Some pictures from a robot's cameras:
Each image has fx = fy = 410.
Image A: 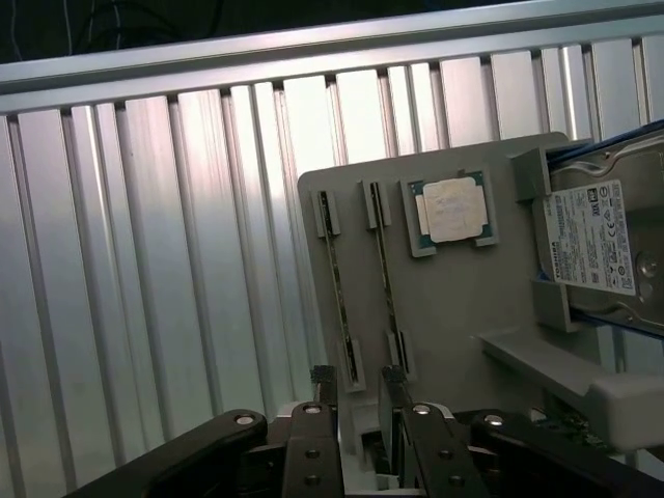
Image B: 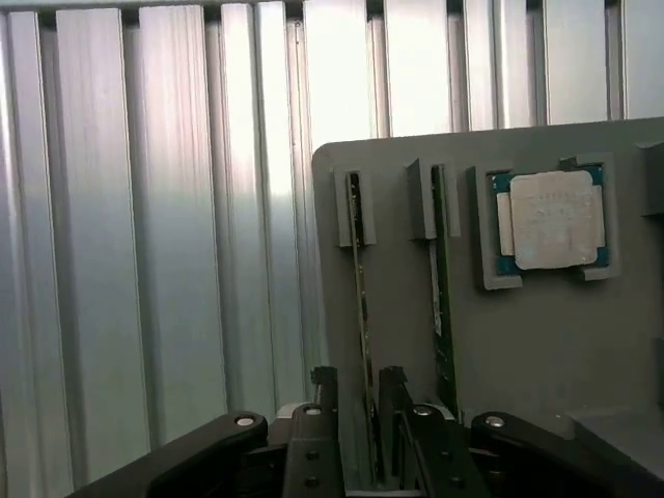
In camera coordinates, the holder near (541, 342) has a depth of 8 in.
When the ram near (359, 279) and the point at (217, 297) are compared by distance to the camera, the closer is the ram near (359, 279).
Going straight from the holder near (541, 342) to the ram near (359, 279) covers 4 in.
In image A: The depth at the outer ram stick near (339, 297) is 12 in.
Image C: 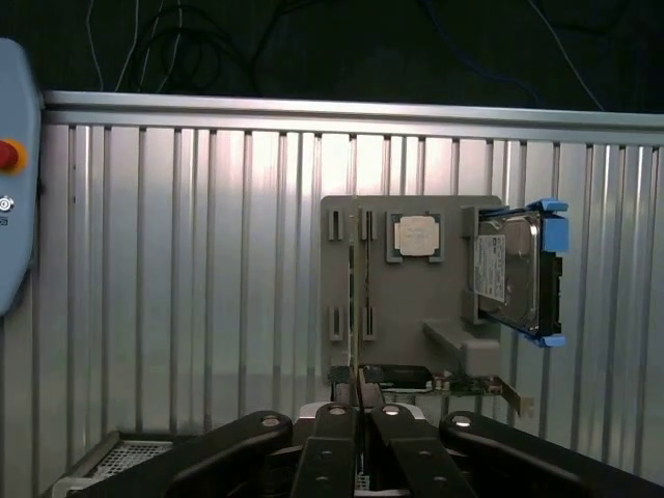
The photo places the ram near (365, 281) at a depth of 18 in.
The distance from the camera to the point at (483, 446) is 4 in.
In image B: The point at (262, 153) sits 8 in from the camera.
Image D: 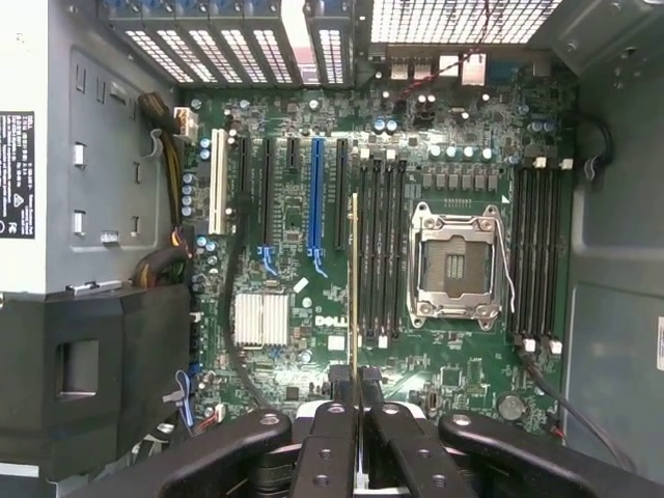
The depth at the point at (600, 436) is 10 in.
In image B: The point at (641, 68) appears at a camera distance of 8 in.
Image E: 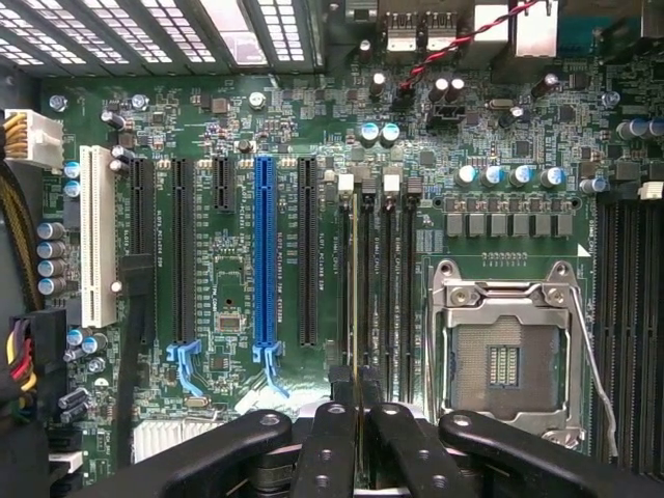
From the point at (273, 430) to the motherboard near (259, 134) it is 6 in.
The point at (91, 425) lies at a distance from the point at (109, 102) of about 6 in.
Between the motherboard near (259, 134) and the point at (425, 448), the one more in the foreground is the point at (425, 448).
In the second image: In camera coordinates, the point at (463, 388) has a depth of 8 in.
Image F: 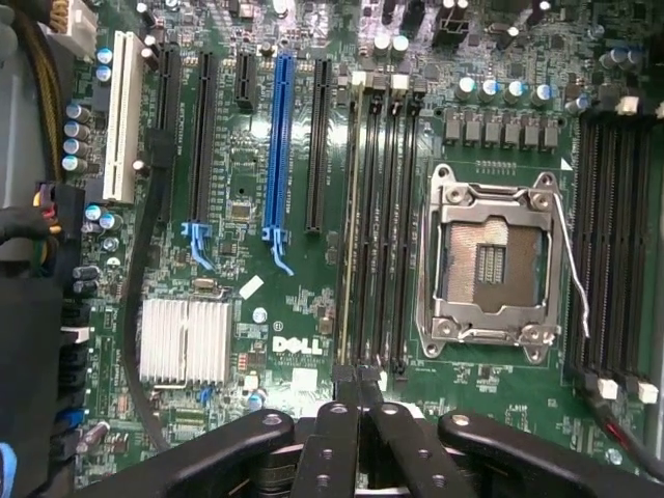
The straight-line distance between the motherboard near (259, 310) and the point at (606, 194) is 8 in.
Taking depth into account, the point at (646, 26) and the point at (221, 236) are 10 in apart.
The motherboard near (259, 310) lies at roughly 9 in from the camera.
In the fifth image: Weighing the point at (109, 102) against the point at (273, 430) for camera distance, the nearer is the point at (273, 430).
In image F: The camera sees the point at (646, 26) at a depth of 9 in.
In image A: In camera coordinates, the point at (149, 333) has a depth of 12 in.
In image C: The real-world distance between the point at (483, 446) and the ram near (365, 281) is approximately 15 in.
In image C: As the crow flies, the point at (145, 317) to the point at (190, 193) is 6 in.
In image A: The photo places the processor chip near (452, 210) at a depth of 11 in.
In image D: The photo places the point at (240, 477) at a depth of 4 in.
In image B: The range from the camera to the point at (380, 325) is 8 in.
